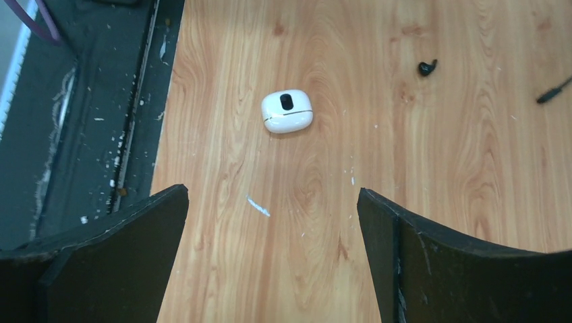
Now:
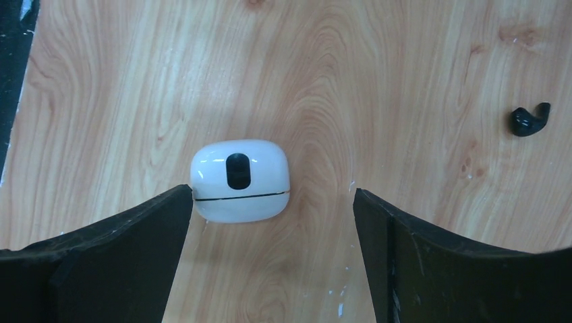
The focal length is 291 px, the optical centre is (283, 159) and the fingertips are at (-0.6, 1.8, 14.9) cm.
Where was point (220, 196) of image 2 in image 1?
[279, 114]
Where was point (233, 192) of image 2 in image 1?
[286, 111]
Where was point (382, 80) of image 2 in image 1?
[348, 60]
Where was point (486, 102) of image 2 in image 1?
[405, 64]
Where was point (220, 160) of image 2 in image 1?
[276, 98]
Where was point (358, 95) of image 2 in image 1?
[338, 68]
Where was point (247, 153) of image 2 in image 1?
[289, 93]
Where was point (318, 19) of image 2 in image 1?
[311, 36]
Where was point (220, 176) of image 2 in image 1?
[278, 104]
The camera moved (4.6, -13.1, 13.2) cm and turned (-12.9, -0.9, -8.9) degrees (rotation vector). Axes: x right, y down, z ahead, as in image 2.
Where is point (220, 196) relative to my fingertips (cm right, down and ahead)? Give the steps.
Match in image 1: (279, 114)
Lens distortion: small
With the camera's turn undone = (279, 114) rotated by (12.9, 0.9, 8.9) degrees = (296, 44)
Shift in y = 44 − 196 = -152 px
Pixels from centre = 44 − 159 = -115 px
Depth = (focal length × move down − pixels from centre × move ahead) ÷ shift = (291 × (-13.1) − (-115) × 13.2) ÷ (-152) = (-3812.1 − (-1518)) ÷ (-152) = -2294.1 ÷ (-152) = 15.1 cm
Right of the camera = (x − centre x) × depth ÷ focal length = (220 − 283) × 15.1 ÷ 291 = -3.3 cm
Down from the camera = (y − centre y) × depth ÷ focal length = (196 − 159) × 15.1 ÷ 291 = 1.9 cm
Offset = (right, down, depth) − fingertips = (-3.3, 1.9, 15.1) − (-0.6, 1.8, 14.9) = (-2.7, 0.1, 0.2) cm
If I closed now, would that point be between the fingertips? maybe
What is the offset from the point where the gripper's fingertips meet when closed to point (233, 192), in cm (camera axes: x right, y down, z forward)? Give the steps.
Match in image 1: (286, 111)
Lens distortion: small
With the camera's turn undone = (286, 111) rotated by (12.9, 0.9, 8.9) degrees = (304, 42)
Shift in y = 42 − 192 = -150 px
Pixels from centre = 42 − 159 = -117 px
Depth = (focal length × move down − pixels from centre × move ahead) ÷ shift = (291 × (-13.1) − (-117) × 13.2) ÷ (-150) = (-3812.1 − (-1544.4)) ÷ (-150) = -2267.7 ÷ (-150) = 15.1 cm
Right of the camera = (x − centre x) × depth ÷ focal length = (233 − 283) × 15.1 ÷ 291 = -2.6 cm
Down from the camera = (y − centre y) × depth ÷ focal length = (192 − 159) × 15.1 ÷ 291 = 1.7 cm
Offset = (right, down, depth) − fingertips = (-2.6, 1.7, 15.1) − (-0.6, 1.8, 14.9) = (-2.0, -0.1, 0.2) cm
If I closed now, would that point be between the fingertips? yes
